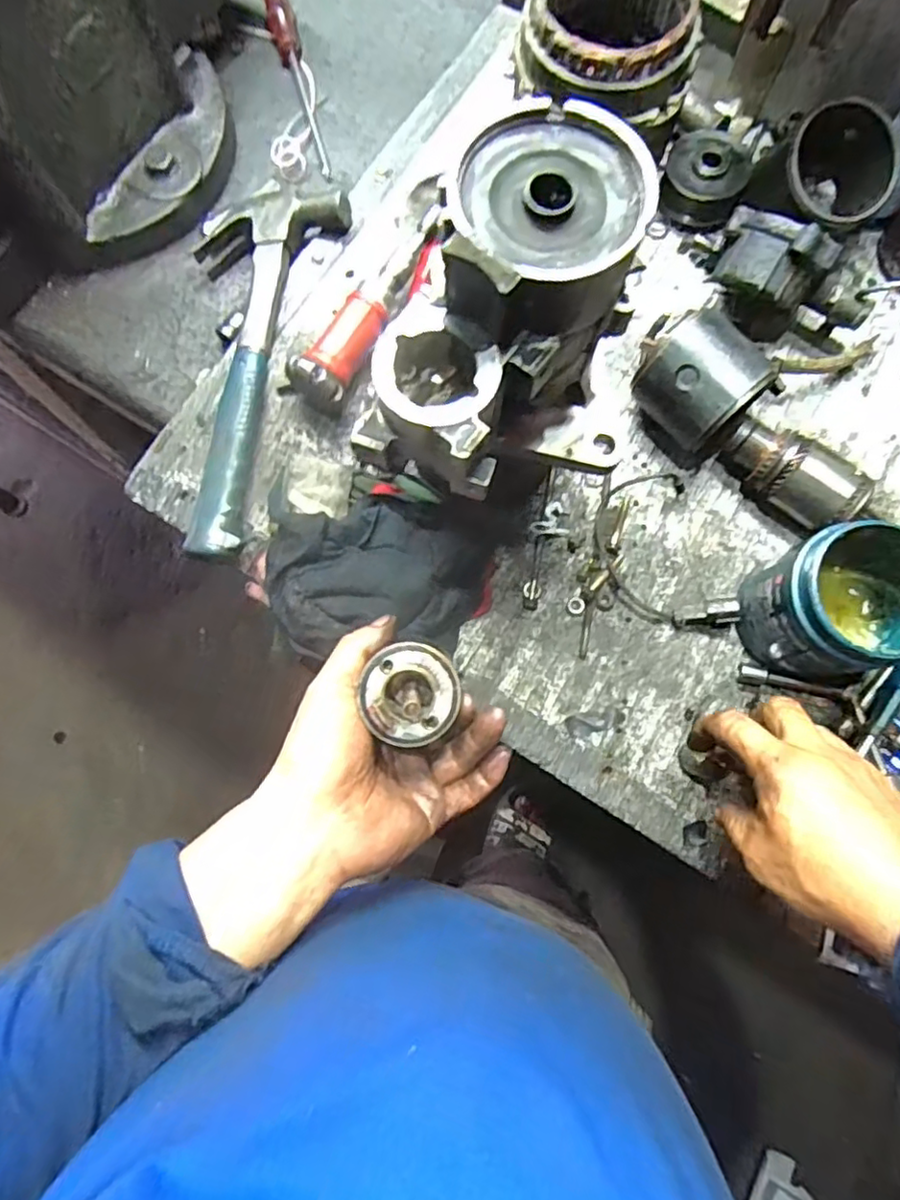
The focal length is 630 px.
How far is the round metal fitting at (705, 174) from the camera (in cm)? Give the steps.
Edge pixels: (704, 129), (704, 231)
Actual size across the line of sight ~ 8.5 cm
Apparent size = 231 - 129 = 102 px
Depth = focal length * actual size / apparent size = 630 * 8.5 / 102 = 52.5 cm
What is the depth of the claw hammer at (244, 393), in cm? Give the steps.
Edge pixels: (305, 194), (185, 553)
Actual size across the line of sight ~ 30.5 cm
Apparent size = sqrt((305 - 185)**2 + (553 - 194)**2) = 379 px
Depth = focal length * actual size / apparent size = 630 * 30.5 / 379 = 50.7 cm
